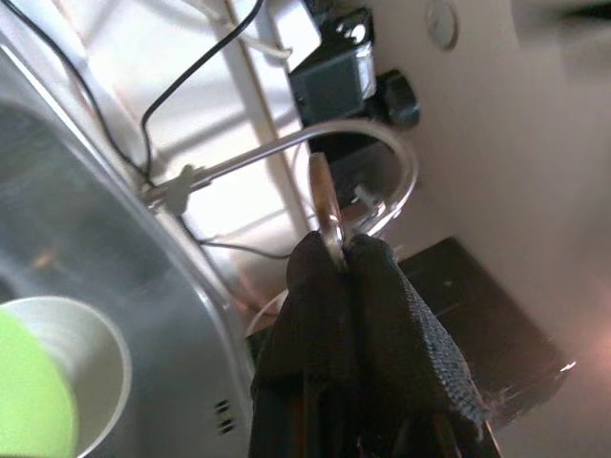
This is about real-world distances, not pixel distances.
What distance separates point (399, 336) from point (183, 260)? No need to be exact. approximately 54 cm
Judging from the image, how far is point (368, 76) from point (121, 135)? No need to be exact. approximately 43 cm
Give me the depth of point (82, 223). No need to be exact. approximately 44 cm
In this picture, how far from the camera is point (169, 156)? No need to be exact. approximately 55 cm
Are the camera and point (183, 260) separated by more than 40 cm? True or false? true
